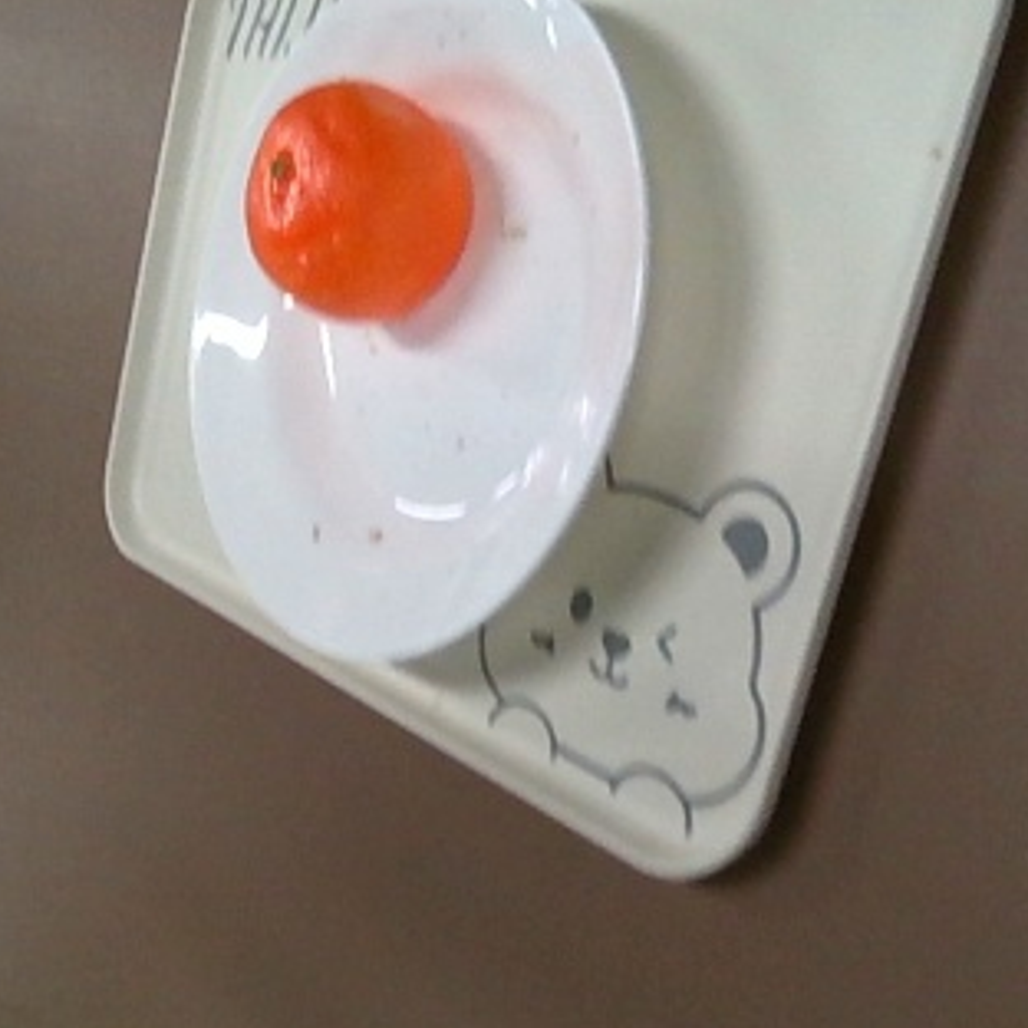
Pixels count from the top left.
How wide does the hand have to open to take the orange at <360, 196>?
about 7.2 cm

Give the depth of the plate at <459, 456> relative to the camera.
about 43.1 cm

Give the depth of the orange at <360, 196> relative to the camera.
about 38.9 cm

